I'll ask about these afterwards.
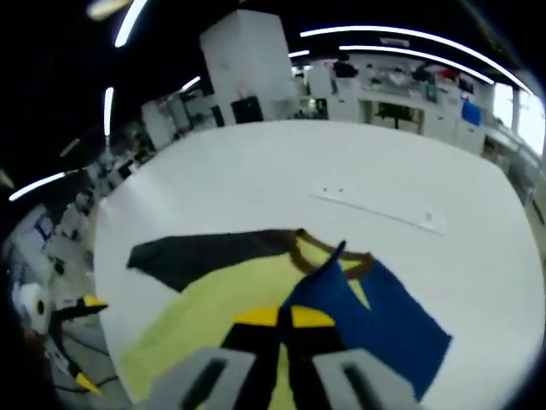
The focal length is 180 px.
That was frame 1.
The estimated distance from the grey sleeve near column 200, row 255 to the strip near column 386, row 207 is 380 mm.
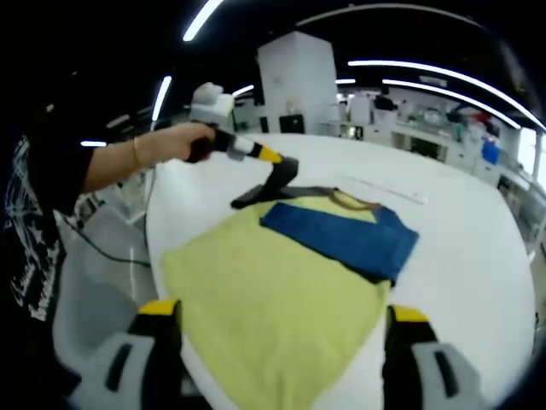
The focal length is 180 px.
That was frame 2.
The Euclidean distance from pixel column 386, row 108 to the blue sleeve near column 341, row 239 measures 4387 mm.
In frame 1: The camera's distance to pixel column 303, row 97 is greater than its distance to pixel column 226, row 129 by 860 mm.
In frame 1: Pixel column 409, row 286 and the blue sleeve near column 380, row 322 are 73 mm apart.
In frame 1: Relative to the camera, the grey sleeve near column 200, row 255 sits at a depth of 324 mm.
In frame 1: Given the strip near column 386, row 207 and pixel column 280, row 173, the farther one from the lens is pixel column 280, row 173.
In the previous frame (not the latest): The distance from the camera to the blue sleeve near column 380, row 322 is 159 mm.
